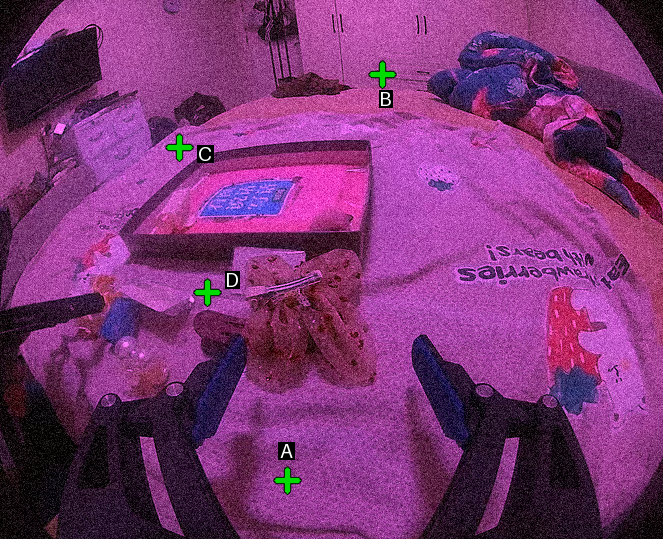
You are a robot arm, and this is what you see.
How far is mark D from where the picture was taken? About 207 millimetres.
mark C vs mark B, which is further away Mark B.
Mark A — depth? About 98 millimetres.
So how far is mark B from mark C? About 2258 millimetres.
